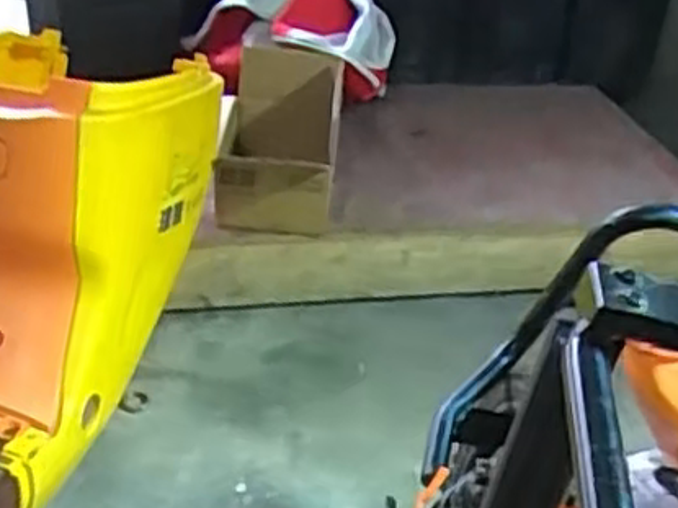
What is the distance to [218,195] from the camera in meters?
1.32

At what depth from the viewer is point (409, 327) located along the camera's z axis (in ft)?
4.97

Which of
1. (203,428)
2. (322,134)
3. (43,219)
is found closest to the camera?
(43,219)

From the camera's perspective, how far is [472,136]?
157.7 cm

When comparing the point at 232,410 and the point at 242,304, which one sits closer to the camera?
the point at 232,410

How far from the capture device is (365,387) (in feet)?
4.15

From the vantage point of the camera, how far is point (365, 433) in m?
1.19

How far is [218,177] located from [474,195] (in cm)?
41.9

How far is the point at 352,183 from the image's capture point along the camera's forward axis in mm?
1553

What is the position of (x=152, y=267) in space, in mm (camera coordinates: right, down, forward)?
(-201, 14, 1093)

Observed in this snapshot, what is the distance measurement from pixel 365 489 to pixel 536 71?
36.95 inches

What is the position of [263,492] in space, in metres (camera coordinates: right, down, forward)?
(-0.082, 0.260, 1.109)

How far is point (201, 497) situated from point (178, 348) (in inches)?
9.29

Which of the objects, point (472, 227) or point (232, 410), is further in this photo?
point (472, 227)

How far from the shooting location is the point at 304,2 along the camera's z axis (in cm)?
143.5

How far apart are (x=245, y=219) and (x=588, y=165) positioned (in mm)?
559

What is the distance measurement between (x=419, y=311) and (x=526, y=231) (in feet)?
0.65

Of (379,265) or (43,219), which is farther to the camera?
(379,265)

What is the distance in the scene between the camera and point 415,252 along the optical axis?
1.35m

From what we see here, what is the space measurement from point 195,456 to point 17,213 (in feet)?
1.17

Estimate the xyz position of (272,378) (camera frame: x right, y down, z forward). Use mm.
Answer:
(-84, 156, 1277)

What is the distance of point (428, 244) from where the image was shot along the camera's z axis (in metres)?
1.35

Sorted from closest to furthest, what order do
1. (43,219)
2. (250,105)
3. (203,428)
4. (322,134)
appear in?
(43,219) → (203,428) → (322,134) → (250,105)
